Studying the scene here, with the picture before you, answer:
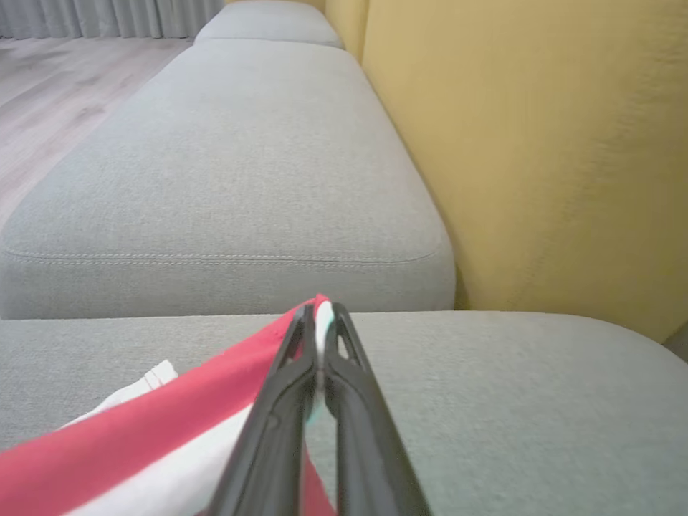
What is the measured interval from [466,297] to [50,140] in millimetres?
1585

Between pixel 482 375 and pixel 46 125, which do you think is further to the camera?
pixel 46 125

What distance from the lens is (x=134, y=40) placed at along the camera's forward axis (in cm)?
266.3

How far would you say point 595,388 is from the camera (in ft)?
0.841

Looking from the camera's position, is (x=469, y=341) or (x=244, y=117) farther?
(x=244, y=117)

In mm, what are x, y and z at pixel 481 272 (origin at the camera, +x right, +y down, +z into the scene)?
(177, 20, 470)

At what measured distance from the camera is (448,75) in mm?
576

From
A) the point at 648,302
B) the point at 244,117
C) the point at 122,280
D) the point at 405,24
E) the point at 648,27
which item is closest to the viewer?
the point at 648,27

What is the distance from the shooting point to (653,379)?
0.905 feet

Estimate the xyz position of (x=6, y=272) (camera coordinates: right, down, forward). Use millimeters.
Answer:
(-365, 14, 347)

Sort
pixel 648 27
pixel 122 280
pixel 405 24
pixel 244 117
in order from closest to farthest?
pixel 648 27 → pixel 122 280 → pixel 244 117 → pixel 405 24

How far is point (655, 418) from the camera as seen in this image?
24.2cm

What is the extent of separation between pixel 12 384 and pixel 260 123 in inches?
19.02

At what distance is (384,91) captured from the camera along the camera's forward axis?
36.31 inches

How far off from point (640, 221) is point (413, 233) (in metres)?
0.215

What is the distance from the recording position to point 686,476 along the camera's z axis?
8.17 inches

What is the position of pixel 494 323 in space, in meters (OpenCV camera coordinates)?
(0.129, 0.057, 0.309)

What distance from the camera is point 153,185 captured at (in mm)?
414

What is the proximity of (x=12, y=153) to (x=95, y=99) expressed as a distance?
1.927 feet

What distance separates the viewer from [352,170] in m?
0.500

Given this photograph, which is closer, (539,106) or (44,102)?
(539,106)

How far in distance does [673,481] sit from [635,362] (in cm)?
10.7

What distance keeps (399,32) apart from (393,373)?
0.847 m
